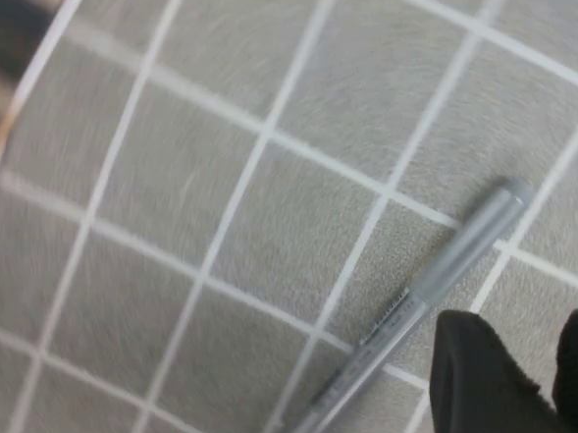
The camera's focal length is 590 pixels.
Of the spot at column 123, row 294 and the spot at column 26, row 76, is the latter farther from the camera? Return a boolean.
false
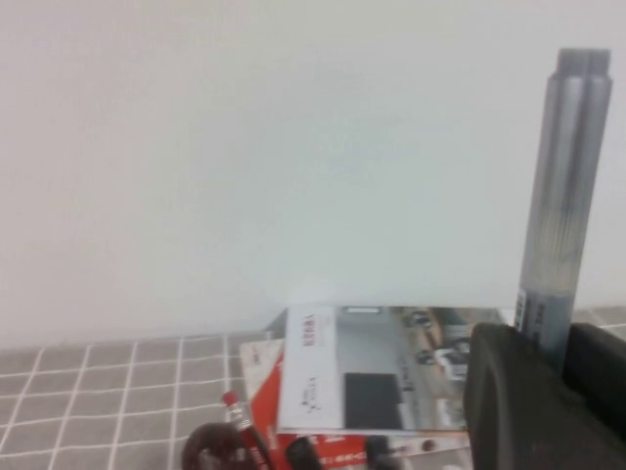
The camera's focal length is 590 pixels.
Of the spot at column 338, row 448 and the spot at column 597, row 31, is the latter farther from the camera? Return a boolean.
true
